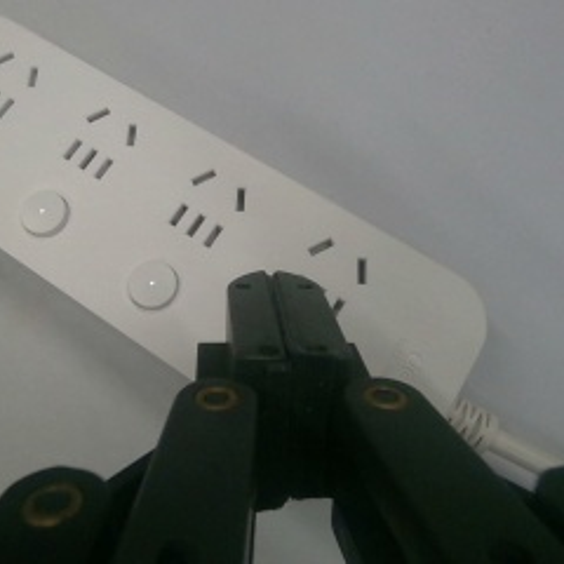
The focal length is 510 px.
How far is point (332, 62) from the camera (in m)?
0.202
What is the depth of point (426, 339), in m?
0.142
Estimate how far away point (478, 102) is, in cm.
19.3
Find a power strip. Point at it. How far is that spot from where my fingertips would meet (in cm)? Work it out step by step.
Where the fingertips would meet: pixel (255, 311), depth ≈ 11.2 cm
Power strip: pixel (106, 200), depth ≈ 15.9 cm
Ahead = object depth - fingertip depth = 15.9 - 11.2 = 4.7 cm
Right of the fingertips ≈ -4.3 cm
Down from the fingertips ≈ -3.2 cm
Straight-line distance = √(ahead² + right² + down²) = √(4.7² + (-4.3)² + (-3.2)²) = 7.1 cm
